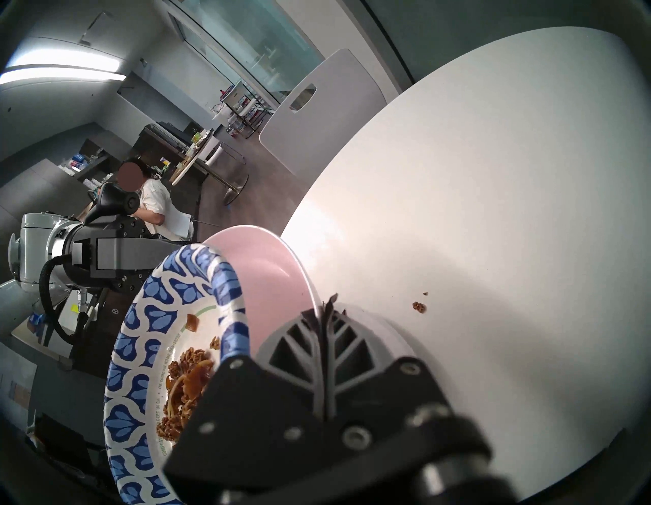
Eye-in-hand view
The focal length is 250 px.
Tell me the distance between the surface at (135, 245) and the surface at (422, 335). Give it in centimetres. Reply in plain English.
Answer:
About 25.6 centimetres.
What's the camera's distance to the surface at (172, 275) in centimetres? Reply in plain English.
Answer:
About 18.9 centimetres.
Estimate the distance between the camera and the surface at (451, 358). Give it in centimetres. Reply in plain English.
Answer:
I'd estimate 19.5 centimetres.
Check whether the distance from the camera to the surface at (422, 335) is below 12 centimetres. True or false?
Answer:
false
